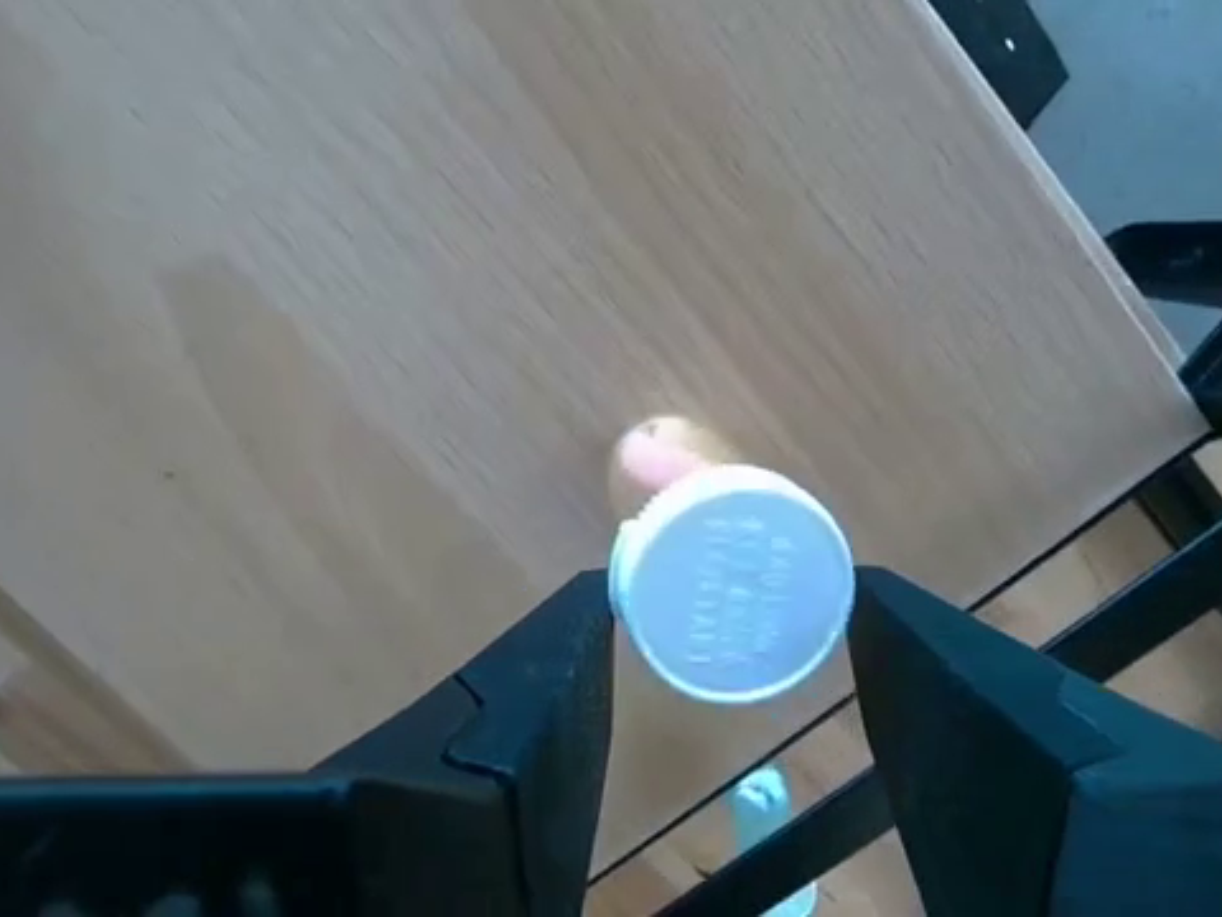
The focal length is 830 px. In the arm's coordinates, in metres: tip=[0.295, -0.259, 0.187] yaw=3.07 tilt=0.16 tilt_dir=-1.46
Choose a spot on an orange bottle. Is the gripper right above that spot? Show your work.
Orange bottle: pixel (724, 584)
Spot straight below the gripper: (746, 601)
Error right in the image ≈ -0.004 m
Error up in the image ≈ 0.008 m
Image right, in the arm's axes = (cos(yaw), sin(yaw)) = (cos(3.07), sin(3.07)) = (-0.997, 0.072)
Image up, in the arm's axes = (-sin(yaw), cos(yaw)) = (-0.072, -0.997)
Move = error right × image right + error up × image up = -0.004 × (-0.997, 0.072) + 0.008 × (-0.072, -0.997) = (0.003, -0.008) m
New position = tip + move = (0.295, -0.259) + (0.003, -0.008) = (0.298, -0.267) m
Length of the move = √(0.003² + (-0.008)²) = 0.009 m
Lined up (within 0.02 m)? 0.009 < 0.02, so yes
